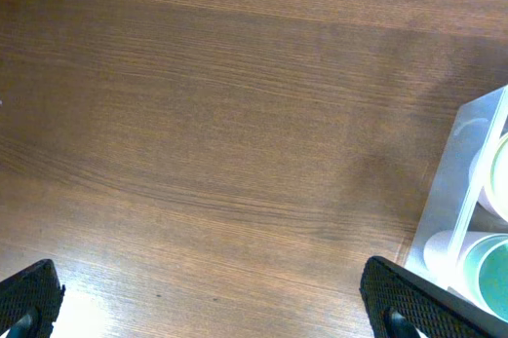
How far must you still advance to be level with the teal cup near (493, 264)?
15.5 centimetres more.

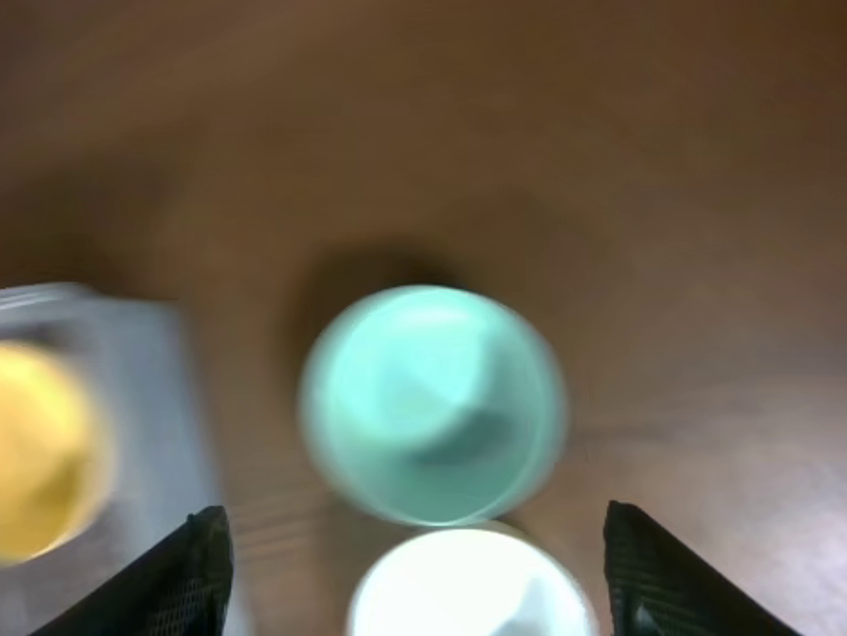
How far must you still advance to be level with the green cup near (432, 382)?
22.0 centimetres more.

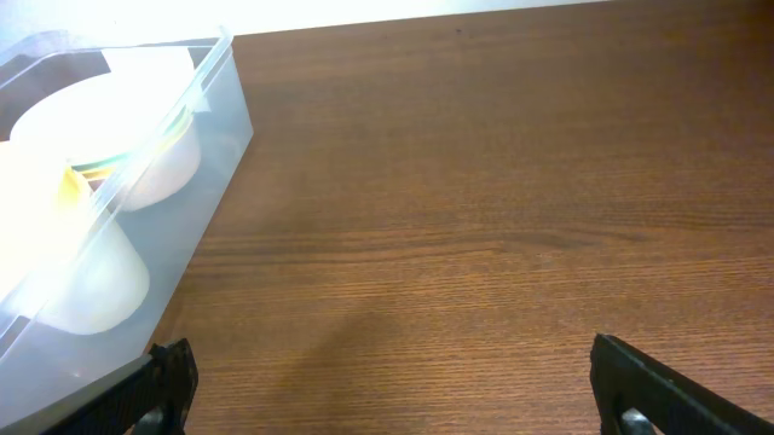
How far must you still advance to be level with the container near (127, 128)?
24.1 centimetres more.

